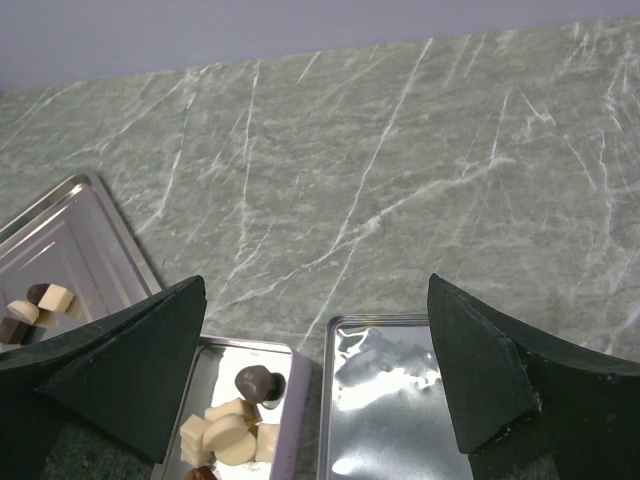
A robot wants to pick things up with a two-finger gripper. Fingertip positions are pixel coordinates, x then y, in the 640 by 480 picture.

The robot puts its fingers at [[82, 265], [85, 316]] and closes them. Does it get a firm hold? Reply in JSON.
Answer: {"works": false, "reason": "misses"}

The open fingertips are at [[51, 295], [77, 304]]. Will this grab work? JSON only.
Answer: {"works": true}

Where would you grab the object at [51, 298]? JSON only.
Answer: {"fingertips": [[61, 277], [66, 327]]}

